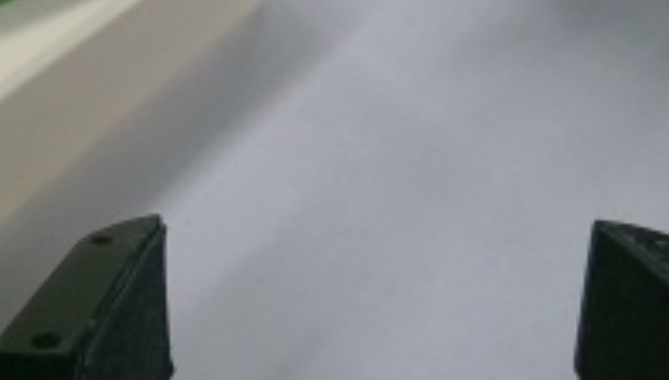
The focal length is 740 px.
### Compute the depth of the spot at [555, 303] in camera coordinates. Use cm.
19.5

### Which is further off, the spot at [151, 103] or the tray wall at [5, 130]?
spot at [151, 103]

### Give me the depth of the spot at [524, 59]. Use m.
0.244

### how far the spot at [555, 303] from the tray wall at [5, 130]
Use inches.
5.5

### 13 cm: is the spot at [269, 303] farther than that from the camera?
yes

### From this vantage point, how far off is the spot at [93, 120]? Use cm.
17.0

